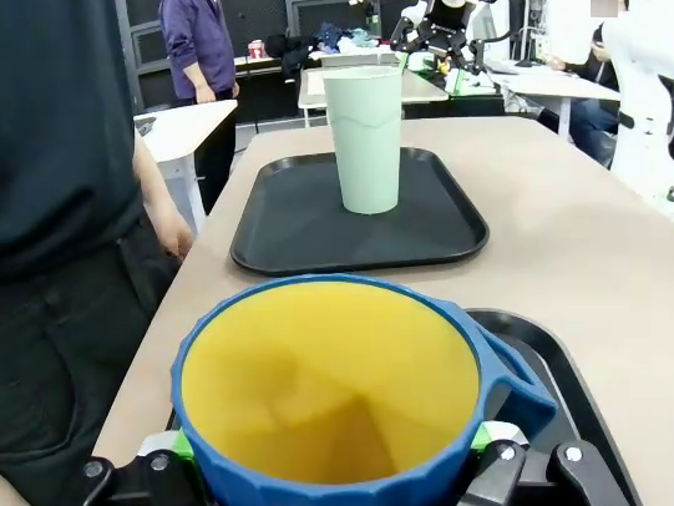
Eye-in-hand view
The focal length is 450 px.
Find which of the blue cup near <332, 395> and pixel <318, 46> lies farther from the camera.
pixel <318, 46>

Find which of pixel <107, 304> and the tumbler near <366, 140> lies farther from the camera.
the tumbler near <366, 140>

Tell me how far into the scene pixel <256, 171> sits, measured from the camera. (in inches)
approximately 27.5 in

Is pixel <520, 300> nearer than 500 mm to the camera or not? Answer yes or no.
yes

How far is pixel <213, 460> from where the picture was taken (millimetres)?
approximately 82 mm

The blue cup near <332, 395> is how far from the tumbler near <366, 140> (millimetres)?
approximately 370 mm

